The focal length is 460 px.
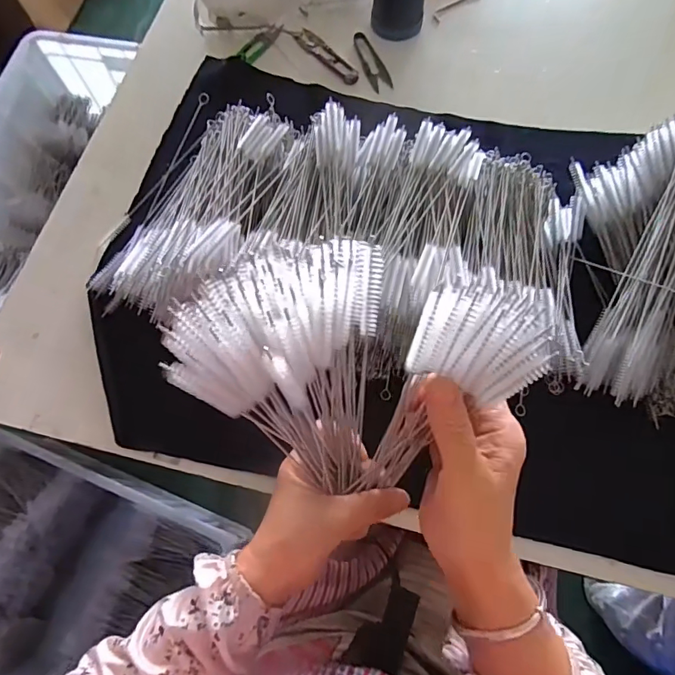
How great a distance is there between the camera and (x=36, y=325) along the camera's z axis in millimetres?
487

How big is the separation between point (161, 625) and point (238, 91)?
0.581 meters

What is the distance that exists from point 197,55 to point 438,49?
0.318 m

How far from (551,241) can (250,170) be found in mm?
313

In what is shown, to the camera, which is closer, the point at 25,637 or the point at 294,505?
the point at 294,505

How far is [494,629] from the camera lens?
0.261 meters

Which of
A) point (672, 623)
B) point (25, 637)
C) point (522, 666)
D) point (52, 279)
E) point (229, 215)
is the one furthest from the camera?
point (25, 637)

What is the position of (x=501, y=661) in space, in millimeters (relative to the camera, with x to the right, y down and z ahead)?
(101, 200, 285)

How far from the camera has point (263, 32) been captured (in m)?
0.622

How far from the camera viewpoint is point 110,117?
58.2cm

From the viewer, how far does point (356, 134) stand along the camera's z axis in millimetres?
450

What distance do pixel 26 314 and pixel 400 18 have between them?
1.890ft

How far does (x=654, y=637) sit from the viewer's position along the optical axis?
0.856 m

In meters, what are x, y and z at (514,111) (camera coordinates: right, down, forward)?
(0.220, -0.279, 0.572)

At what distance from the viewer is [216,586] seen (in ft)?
0.978

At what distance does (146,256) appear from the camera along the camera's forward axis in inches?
15.74

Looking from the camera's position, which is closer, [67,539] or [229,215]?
[229,215]

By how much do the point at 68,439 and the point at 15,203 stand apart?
693 millimetres

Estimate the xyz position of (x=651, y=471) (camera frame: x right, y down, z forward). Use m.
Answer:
(0.327, 0.139, 0.481)

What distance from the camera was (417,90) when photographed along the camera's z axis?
23.18 inches

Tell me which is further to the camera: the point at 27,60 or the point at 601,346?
the point at 27,60

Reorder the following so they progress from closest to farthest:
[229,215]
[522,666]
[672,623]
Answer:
1. [522,666]
2. [229,215]
3. [672,623]

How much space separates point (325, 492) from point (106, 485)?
69.3cm
